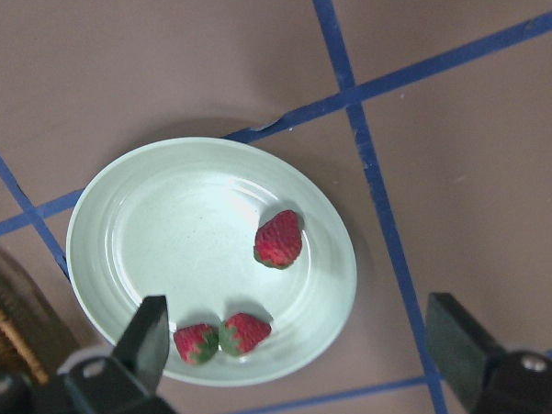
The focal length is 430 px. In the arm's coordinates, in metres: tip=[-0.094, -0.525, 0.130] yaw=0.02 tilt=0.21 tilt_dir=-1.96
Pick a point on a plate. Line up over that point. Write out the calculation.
Plate: pixel (164, 222)
Going straight down, the gripper lands at: (303, 189)
Error right in the picture ≈ -0.095 m
Error up in the picture ≈ -0.031 m
Picture right, in the arm's axes = (cos(yaw), sin(yaw)) = (cos(0.02), sin(0.02)) = (1.000, 0.020)
Picture up, in the arm's axes = (-sin(yaw), cos(yaw)) = (-0.020, 1.000)
Move = error right * picture right + error up * picture up = -0.095 * (1.000, 0.020) + (-0.031) * (-0.020, 1.000) = (-0.094, -0.033) m
New position = tip + move = (-0.094, -0.525) + (-0.094, -0.033) = (-0.188, -0.558) m
Distance to move = sqrt((-0.094)^2 + (-0.033)^2) = 0.100 m
Lined up before the move (within 0.02 m)? 0.100 >= 0.02, so no
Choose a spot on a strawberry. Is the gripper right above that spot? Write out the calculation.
Strawberry: pixel (277, 241)
Going straight down, the gripper lands at: (303, 189)
Error right in the picture ≈ -0.015 m
Error up in the picture ≈ -0.031 m
Picture right, in the arm's axes = (cos(yaw), sin(yaw)) = (cos(0.02), sin(0.02)) = (1.000, 0.020)
Picture up, in the arm's axes = (-sin(yaw), cos(yaw)) = (-0.020, 1.000)
Move = error right * picture right + error up * picture up = -0.015 * (1.000, 0.020) + (-0.031) * (-0.020, 1.000) = (-0.014, -0.031) m
New position = tip + move = (-0.094, -0.525) + (-0.014, -0.031) = (-0.108, -0.556) m
Distance to move = sqrt((-0.014)^2 + (-0.031)^2) = 0.034 m
Lined up (within 0.02 m)? 0.034 >= 0.02, so no
